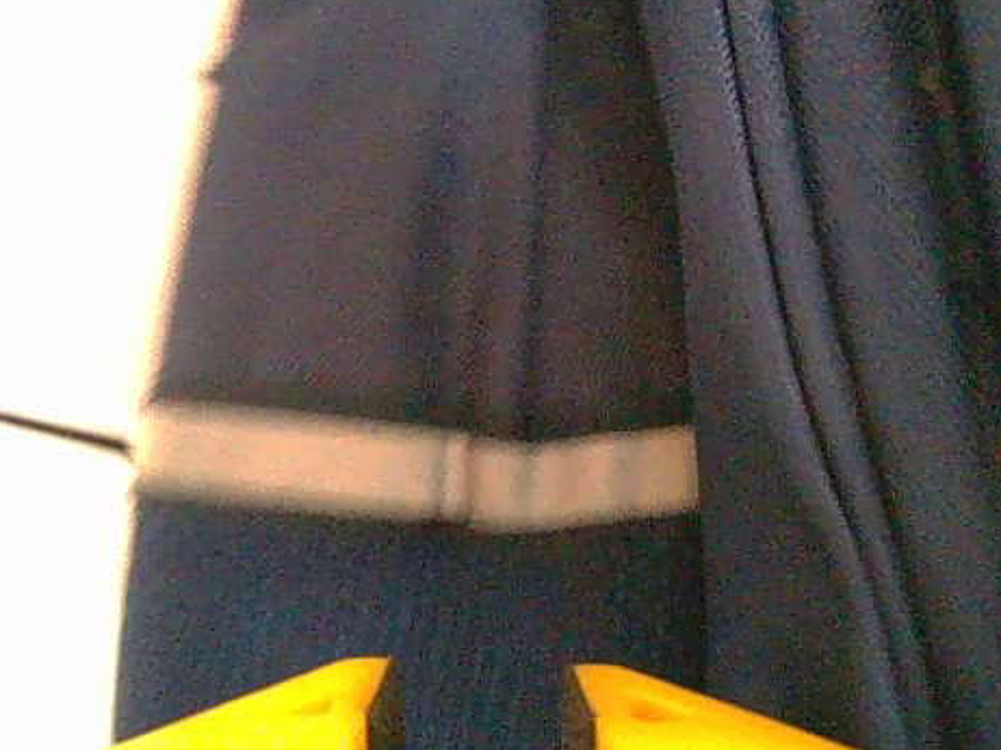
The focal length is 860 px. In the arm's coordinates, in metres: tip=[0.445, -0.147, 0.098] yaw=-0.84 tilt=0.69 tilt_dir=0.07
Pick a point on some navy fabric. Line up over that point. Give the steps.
Navy fabric: at (245, 603)
Going straight down, the gripper lands at: (309, 603)
Gap right in the picture ≈ -0.011 m
Gap up in the picture ≈ 0.000 m
Picture right, in the arm's axes = (cos(yaw), sin(yaw)) = (cos(-0.84), sin(-0.84)) = (0.667, -0.745)
Picture up, in the arm's axes = (-sin(yaw), cos(yaw)) = (0.745, 0.667)
Move = gap right × picture right + gap up × picture up = -0.011 × (0.667, -0.745) + 0.000 × (0.745, 0.667) = (-0.007, 0.008) m
Target = tip + move = (0.445, -0.147) + (-0.007, 0.008) = (0.438, -0.139) m
Distance to move = √((-0.007)² + 0.008²) = 0.011 m
Lined up before moving (within 0.02 m)? 0.011 < 0.02, so yes
